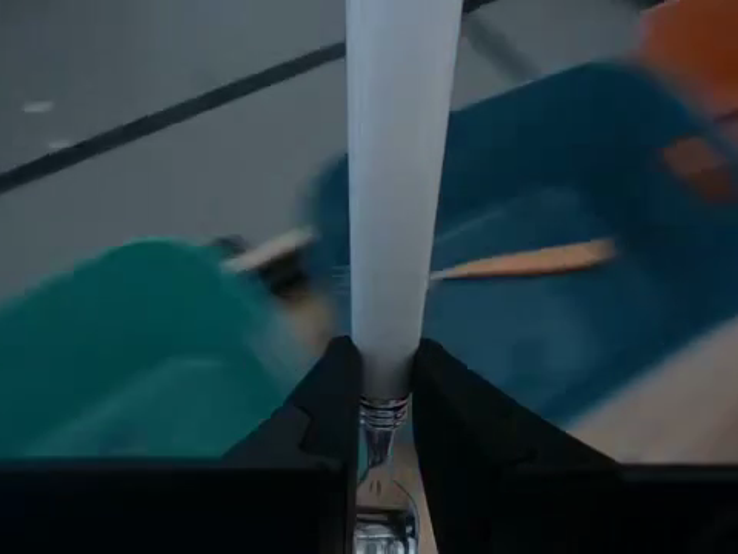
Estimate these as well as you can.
Query: Estimate how far from the lens the all-white plastic fork at (394, 170) is. [cm]
Result: Somewhere near 8.3 cm.
Query: Report the depth value at the surface at (617, 456). [cm]
Result: Somewhere near 33.6 cm.
Query: From the camera's point of view, which is nearer: the surface at (197, 285) or the surface at (611, 353)?
Result: the surface at (197, 285)
Query: in the picture how much farther away the surface at (251, 163) is than the surface at (2, 359)
[cm]
Result: The surface at (251, 163) is farther by 122.5 cm.
Query: Depth check: which is nearer the camera, the surface at (289, 71) or the surface at (212, 357)?
Result: The surface at (212, 357).
Query: I'd like to know the distance between the surface at (251, 163) and the all-white plastic fork at (394, 170). [cm]
Result: That's roughly 144.9 cm.
